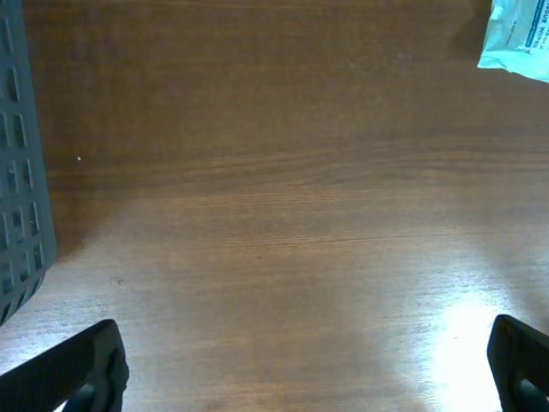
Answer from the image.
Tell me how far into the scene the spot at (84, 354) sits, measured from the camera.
8.4cm.
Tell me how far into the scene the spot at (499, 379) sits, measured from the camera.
8.6cm.
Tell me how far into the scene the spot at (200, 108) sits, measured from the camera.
37.0cm.
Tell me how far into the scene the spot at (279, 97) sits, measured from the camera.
36.8cm.
